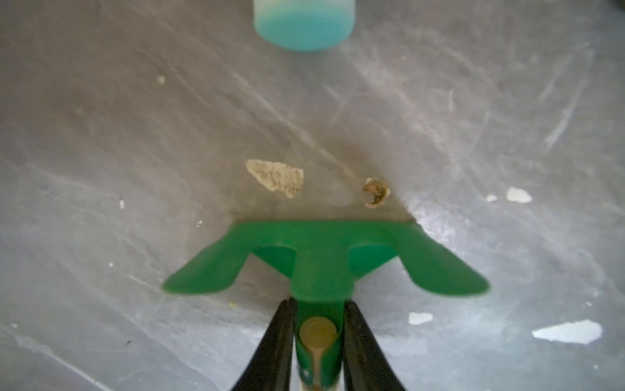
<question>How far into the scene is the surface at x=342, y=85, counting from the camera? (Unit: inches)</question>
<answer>Roughly 2.8 inches.</answer>
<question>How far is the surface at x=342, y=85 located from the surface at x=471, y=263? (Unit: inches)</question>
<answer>Roughly 3.2 inches.</answer>
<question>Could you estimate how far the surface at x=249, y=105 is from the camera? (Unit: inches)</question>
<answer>Roughly 3.0 inches.</answer>
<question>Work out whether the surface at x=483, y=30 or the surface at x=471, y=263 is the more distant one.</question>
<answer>The surface at x=471, y=263.</answer>
